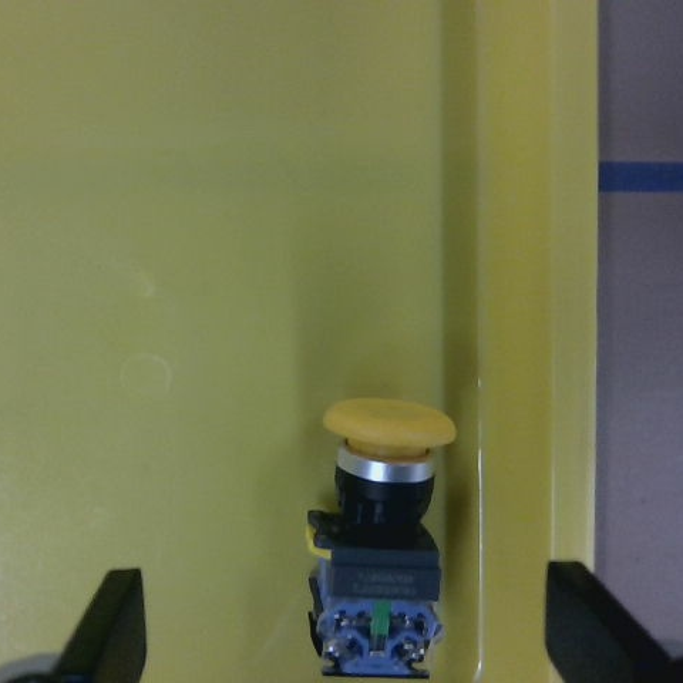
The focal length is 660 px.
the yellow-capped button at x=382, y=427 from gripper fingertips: 4.4 centimetres
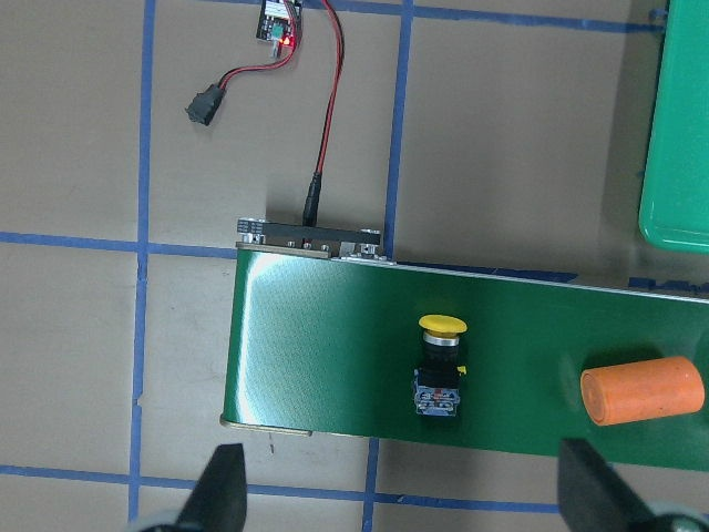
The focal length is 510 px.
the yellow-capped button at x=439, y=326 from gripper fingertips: 27.0 centimetres
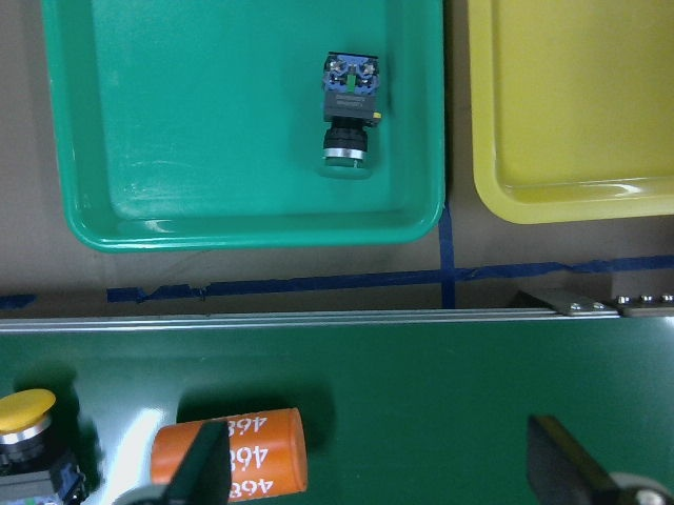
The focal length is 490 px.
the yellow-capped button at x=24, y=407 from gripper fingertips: 22.5 centimetres
